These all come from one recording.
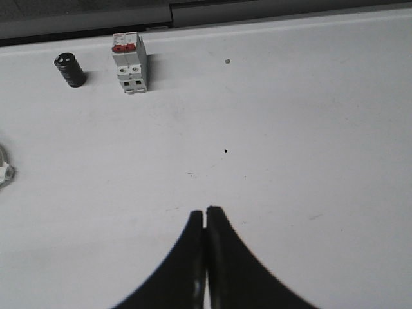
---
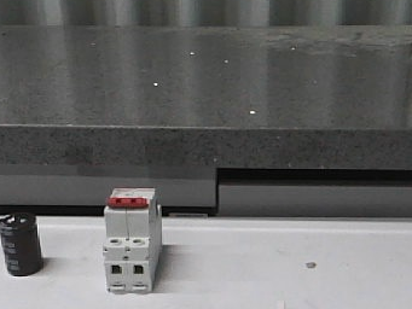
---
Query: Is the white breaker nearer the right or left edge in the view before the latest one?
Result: Left
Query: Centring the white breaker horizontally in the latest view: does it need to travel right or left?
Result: Right
